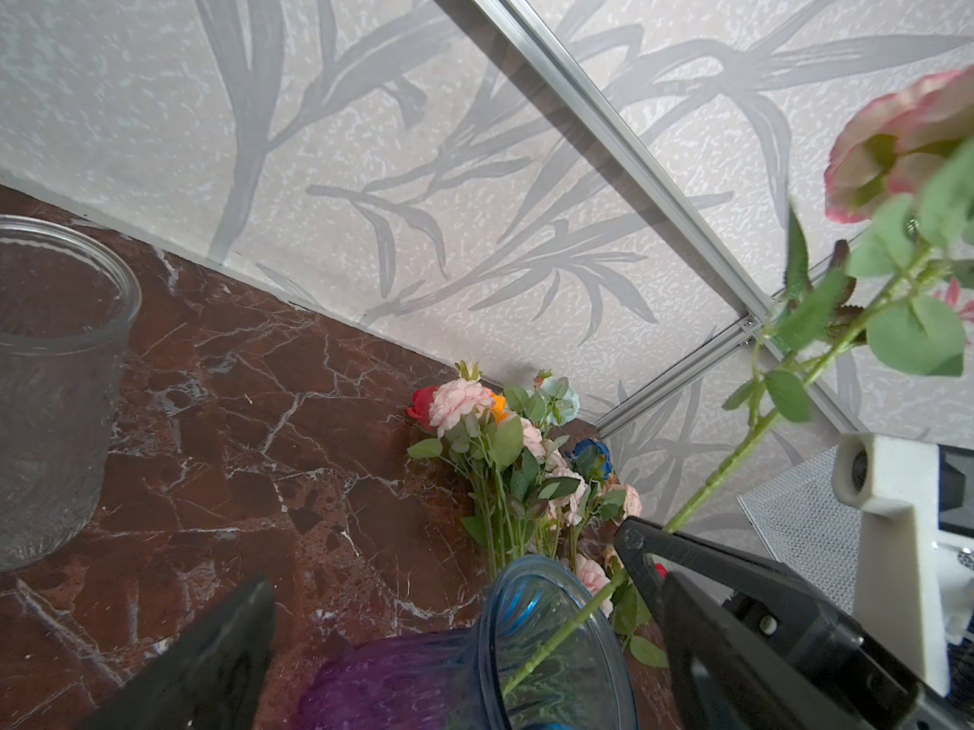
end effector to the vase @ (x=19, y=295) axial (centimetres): 11
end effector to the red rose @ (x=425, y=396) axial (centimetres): 40
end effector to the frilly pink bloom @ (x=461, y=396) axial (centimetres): 36
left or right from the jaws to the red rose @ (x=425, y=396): left
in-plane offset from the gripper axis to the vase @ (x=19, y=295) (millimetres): 187 to the left / 35 up
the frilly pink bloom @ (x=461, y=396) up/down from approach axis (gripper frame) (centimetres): 16 down
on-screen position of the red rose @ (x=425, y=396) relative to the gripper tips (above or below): above
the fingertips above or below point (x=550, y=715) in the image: above
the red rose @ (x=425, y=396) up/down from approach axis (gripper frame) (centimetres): 19 down
